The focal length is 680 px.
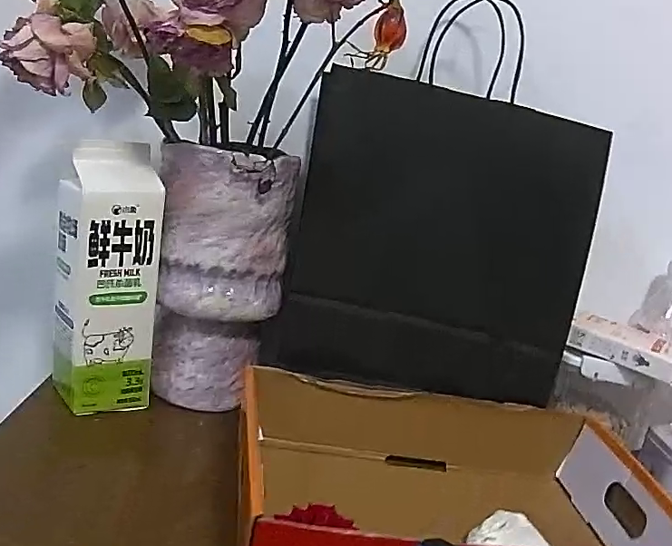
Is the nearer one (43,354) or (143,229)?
(143,229)

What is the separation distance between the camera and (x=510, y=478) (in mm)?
606

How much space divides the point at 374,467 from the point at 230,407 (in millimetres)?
148

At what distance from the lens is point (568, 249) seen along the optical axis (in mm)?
578

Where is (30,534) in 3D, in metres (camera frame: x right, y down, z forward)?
(-0.194, 0.167, 0.379)

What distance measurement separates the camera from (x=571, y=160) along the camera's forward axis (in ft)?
1.848

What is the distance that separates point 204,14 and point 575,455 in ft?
1.629

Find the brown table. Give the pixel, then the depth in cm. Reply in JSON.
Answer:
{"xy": [91, 537], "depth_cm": 39.4}

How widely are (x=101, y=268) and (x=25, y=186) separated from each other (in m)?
0.229

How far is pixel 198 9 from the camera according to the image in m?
0.449

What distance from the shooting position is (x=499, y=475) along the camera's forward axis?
0.606 m

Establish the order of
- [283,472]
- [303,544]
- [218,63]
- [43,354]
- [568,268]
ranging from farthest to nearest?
1. [43,354]
2. [568,268]
3. [283,472]
4. [218,63]
5. [303,544]

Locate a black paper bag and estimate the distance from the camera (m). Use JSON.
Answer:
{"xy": [449, 247], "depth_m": 0.587}

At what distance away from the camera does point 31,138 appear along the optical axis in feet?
2.210

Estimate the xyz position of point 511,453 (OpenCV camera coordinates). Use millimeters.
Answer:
(169, 162, 606)

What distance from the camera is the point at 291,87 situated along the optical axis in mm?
667

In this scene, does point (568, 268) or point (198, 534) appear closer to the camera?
point (198, 534)

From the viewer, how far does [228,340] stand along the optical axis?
0.604m

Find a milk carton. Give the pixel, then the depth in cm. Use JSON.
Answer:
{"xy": [109, 283], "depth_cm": 54.0}

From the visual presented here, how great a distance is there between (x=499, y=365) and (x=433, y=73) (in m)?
0.293
